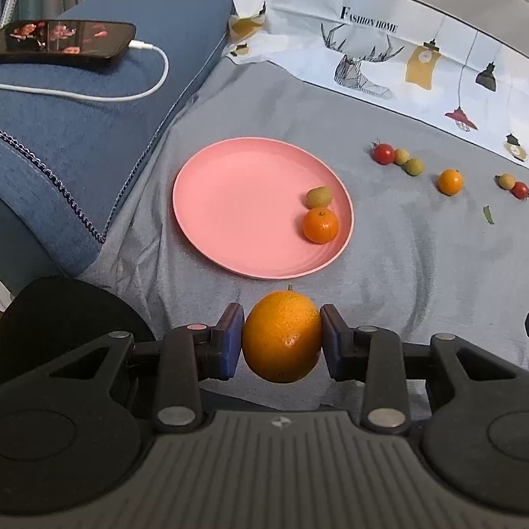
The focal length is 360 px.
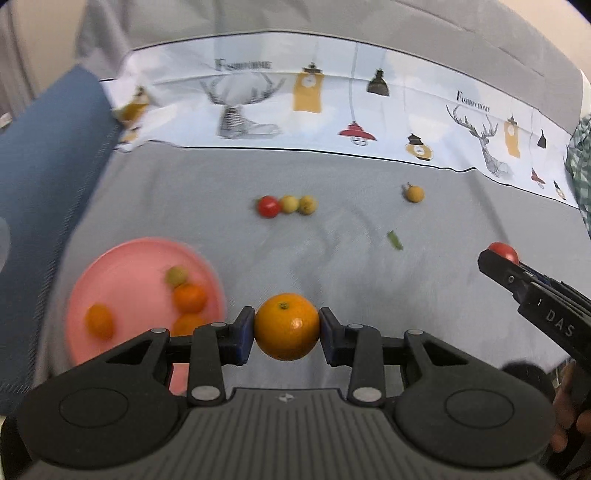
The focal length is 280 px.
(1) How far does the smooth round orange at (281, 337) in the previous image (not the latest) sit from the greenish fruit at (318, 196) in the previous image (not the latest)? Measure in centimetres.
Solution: 29.2 cm
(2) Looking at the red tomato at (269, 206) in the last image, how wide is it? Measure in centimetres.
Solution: 3.3 cm
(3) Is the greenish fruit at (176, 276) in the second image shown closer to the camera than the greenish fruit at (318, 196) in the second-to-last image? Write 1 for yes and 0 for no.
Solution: 1
